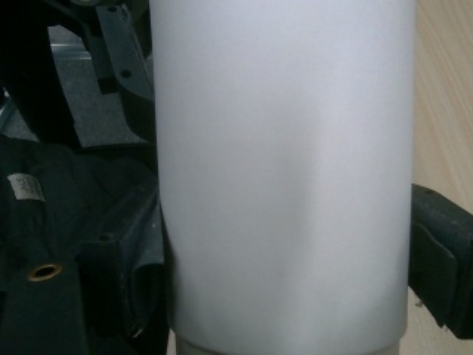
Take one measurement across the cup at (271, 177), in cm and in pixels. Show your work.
Real span ~ 5.9 cm
Opposite edges: (158, 177), (411, 177)
Span in the image = 411 - 158 = 253 px
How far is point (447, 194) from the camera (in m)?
0.222
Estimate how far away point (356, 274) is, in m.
0.069
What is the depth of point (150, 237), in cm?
7.8
